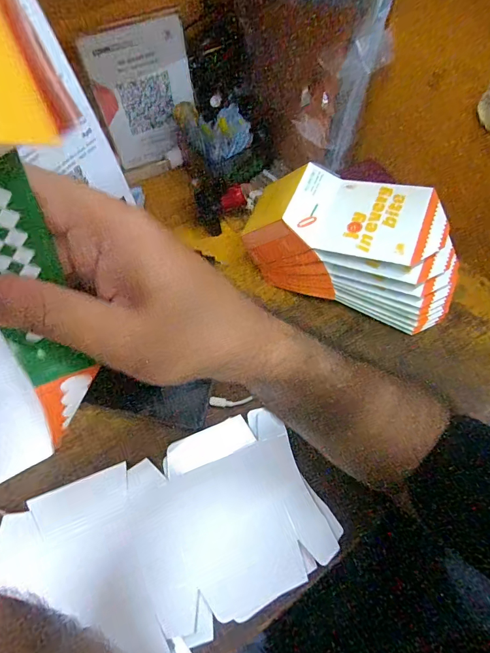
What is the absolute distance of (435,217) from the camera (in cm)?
42.1

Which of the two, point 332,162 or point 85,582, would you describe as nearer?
point 85,582

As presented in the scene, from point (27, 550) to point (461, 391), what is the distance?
0.52 metres

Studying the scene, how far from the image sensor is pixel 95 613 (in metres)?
0.37

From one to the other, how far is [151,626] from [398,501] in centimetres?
30.1

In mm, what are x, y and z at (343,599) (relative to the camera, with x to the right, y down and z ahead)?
(114, 314, 451)

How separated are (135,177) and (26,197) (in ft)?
1.90

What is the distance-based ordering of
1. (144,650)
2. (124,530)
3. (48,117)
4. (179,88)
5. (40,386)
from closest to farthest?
(40,386) < (48,117) < (144,650) < (124,530) < (179,88)

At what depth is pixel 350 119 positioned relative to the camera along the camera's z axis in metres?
0.54

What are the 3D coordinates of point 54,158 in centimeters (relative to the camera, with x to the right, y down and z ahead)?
(-14.6, -13.0, 30.1)

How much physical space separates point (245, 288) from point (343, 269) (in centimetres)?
15.6

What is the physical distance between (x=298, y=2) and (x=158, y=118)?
0.26 m

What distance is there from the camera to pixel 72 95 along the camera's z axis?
0.925ft

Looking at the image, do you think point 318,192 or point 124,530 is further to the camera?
point 318,192

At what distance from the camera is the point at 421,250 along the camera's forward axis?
41.1 cm

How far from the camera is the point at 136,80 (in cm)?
56.8

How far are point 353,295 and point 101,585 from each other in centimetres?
41.4

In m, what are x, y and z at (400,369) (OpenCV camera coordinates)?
(0.204, 0.056, 0.507)

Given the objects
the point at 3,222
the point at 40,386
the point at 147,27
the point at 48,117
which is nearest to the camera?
the point at 3,222

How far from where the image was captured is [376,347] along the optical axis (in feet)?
1.68

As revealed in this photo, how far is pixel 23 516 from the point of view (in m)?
0.42

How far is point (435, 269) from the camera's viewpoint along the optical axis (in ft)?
1.41

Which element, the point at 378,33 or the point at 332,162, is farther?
the point at 332,162
